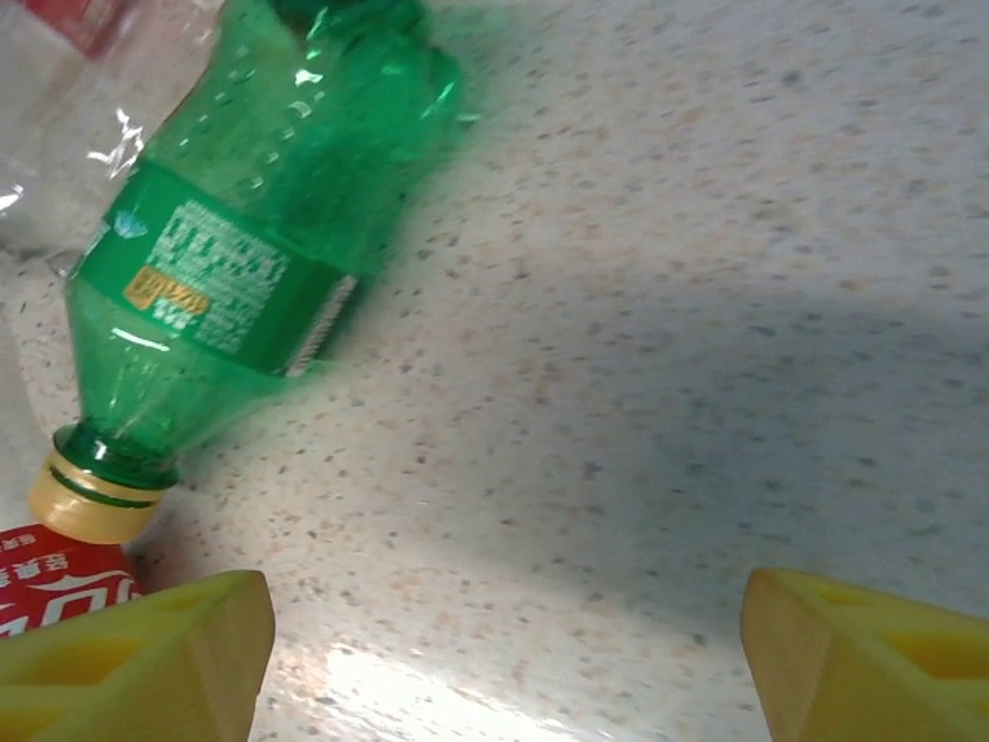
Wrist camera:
### Along the hand's own axes, what displacement gets it to the green bottle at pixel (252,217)?
5.8 cm to the left, 4.4 cm up, 7.3 cm forward

### What left-right and up-down translation of the end effector aligns it with the green label at pixel (176,255), leaving depth alone?
7.3 cm to the left, 3.7 cm up

### What's the fingertip-to-target distance if the target is the red cartoon label at pixel (56,578)?
13.0 cm

### Is the gold cap leftward or rightward of the gripper?
left

